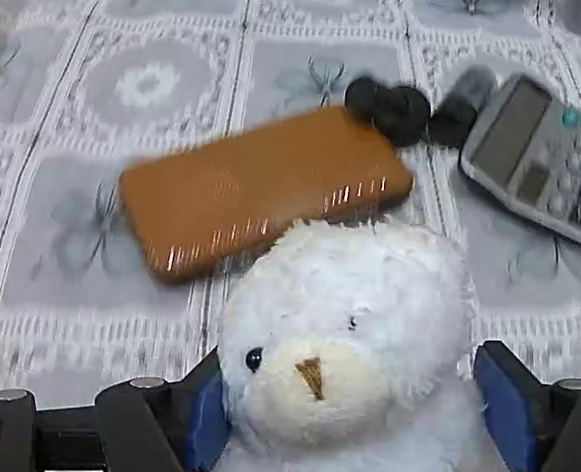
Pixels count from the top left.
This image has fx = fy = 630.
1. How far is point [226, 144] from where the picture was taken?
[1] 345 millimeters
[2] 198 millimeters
[1]
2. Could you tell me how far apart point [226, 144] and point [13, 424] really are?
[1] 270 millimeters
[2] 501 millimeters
[1]
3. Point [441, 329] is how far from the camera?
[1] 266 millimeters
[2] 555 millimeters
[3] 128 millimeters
[3]
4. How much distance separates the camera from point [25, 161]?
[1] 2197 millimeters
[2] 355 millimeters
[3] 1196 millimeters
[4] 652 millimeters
[2]
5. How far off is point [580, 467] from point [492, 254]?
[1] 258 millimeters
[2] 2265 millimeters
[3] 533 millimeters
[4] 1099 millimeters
[1]
